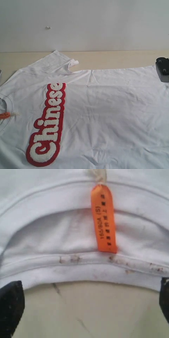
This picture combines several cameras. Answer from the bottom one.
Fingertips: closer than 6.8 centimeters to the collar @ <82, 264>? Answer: yes
